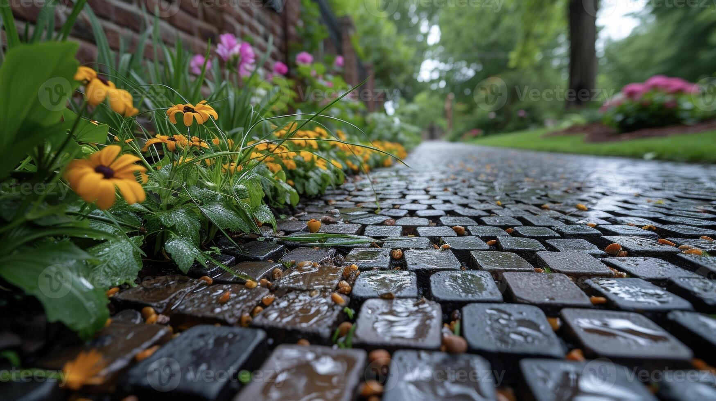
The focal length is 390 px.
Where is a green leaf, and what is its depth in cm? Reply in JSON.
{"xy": [116, 261], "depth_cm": 39.4}
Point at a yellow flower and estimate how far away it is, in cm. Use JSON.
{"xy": [107, 177], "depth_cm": 34.6}
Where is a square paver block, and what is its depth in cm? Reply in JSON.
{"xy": [624, 339], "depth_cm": 32.9}
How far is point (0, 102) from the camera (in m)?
0.327
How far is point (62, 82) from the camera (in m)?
0.336
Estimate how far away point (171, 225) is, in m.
0.461
